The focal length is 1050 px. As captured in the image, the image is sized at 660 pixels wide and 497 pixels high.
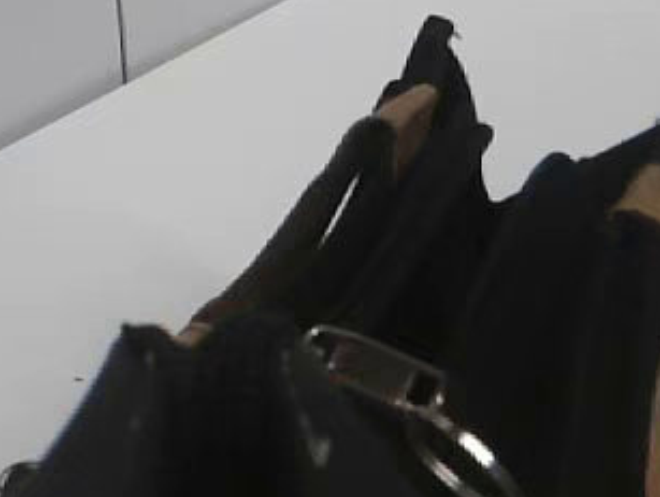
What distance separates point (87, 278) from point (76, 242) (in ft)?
0.09

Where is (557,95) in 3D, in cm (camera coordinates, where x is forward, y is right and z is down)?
(64.0, 13.4, -9.1)

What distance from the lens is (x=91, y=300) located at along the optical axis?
0.48m

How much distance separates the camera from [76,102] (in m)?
0.64

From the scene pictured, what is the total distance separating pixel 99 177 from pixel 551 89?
27.6cm

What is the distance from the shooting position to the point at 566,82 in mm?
650

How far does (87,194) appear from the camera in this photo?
53.9 centimetres

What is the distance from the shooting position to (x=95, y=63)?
0.64 meters

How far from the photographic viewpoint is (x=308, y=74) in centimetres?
64.6

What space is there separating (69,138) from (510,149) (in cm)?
24.5

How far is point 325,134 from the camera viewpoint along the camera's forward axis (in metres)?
0.60

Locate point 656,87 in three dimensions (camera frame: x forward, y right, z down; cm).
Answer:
(65.1, 19.2, -9.7)

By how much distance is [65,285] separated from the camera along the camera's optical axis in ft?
1.60

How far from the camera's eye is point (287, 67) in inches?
25.63

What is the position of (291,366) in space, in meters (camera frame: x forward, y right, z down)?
(0.110, -0.004, 0.012)
